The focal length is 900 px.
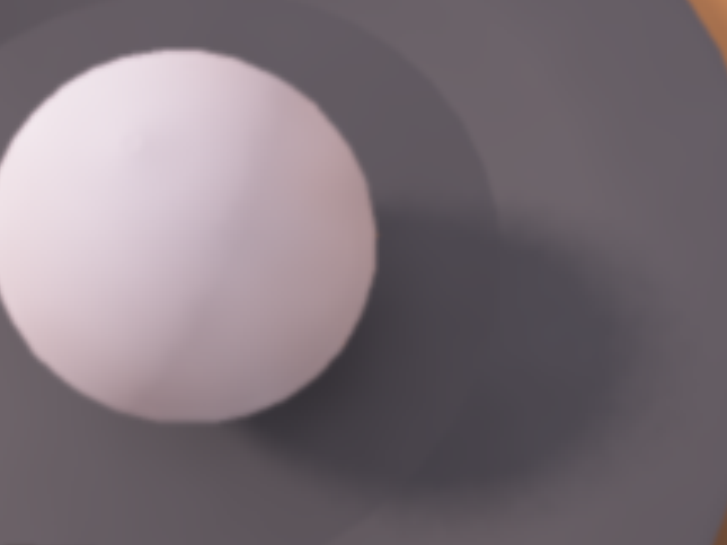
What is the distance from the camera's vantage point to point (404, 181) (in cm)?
21.0

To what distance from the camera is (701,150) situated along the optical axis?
0.616 feet

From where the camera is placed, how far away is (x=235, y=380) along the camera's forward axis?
0.492 feet

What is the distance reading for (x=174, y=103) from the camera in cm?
14.5

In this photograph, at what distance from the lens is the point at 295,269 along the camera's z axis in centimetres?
14.5

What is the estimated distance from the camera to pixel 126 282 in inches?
5.47

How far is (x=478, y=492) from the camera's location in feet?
0.575

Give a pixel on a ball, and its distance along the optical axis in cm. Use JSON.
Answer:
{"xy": [180, 238], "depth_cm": 13.8}
